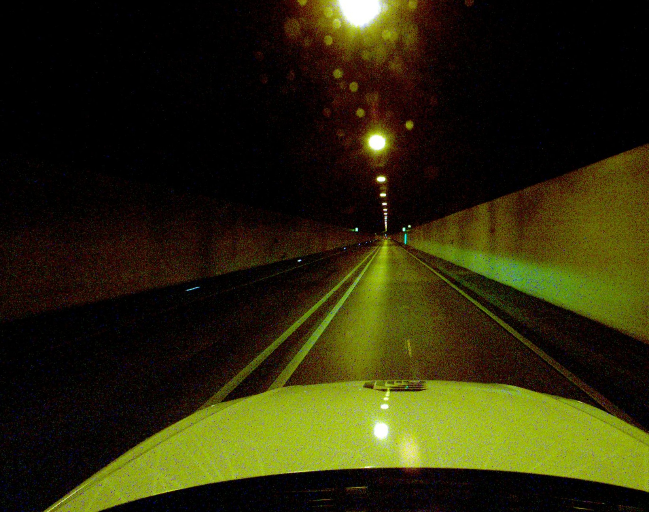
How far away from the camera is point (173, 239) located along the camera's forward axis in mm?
11709

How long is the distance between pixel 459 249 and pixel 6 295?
618 inches

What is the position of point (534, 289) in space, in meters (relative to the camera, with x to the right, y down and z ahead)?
(4.92, 0.78, 8.28)

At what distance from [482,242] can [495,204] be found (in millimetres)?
2028

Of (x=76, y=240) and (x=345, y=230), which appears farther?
(x=345, y=230)

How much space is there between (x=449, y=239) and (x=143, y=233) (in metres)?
15.4

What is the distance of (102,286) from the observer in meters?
9.20

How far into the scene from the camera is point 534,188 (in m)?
8.25

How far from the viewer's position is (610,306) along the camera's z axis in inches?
205

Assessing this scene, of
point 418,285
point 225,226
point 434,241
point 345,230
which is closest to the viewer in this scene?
point 418,285

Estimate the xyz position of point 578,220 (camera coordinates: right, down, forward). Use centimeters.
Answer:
(458, -61, 621)

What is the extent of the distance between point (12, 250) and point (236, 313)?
12.0 feet

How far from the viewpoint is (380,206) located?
138 feet

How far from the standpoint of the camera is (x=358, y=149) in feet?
47.9

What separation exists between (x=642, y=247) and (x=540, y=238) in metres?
3.49

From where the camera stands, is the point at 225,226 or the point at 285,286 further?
the point at 225,226

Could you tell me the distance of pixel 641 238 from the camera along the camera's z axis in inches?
176

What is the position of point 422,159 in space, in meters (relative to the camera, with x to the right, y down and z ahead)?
(4.37, -4.21, 16.18)

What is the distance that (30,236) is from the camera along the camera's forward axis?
753 cm

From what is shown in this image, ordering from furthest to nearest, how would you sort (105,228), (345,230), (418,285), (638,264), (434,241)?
(345,230) > (434,241) > (418,285) > (105,228) > (638,264)

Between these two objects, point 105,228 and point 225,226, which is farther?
point 225,226

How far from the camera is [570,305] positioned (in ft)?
21.7

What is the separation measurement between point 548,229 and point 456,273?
6.07 m
